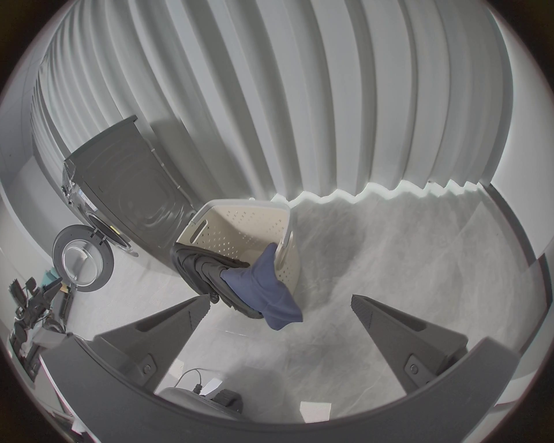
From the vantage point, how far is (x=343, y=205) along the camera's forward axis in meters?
0.85

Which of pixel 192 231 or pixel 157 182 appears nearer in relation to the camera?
pixel 192 231

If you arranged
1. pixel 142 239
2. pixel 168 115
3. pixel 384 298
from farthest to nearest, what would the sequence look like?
1. pixel 168 115
2. pixel 142 239
3. pixel 384 298

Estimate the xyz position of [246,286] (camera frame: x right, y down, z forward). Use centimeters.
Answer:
(-6.6, 13.8, 30.1)

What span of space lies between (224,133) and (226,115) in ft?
0.45

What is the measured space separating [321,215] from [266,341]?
2.248ft

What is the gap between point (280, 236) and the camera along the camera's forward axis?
588mm

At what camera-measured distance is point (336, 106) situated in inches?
21.90

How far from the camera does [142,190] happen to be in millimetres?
547

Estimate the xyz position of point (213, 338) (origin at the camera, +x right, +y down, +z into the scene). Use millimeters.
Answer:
(-281, 518, 530)

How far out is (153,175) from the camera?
23.52 inches

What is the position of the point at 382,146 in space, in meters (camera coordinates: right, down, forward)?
(0.565, -0.402, 0.651)

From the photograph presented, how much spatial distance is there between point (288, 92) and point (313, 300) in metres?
0.90

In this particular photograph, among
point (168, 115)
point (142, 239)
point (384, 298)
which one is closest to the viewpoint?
point (384, 298)

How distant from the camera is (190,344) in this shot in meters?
0.52

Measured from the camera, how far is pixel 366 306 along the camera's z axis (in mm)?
83

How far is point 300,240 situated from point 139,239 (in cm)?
77.8

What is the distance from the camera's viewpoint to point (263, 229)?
59.4cm

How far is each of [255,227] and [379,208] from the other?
698 millimetres

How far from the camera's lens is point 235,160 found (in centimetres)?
84.9

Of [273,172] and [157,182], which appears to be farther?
[273,172]

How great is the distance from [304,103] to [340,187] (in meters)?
0.53

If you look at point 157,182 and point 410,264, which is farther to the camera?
point 157,182
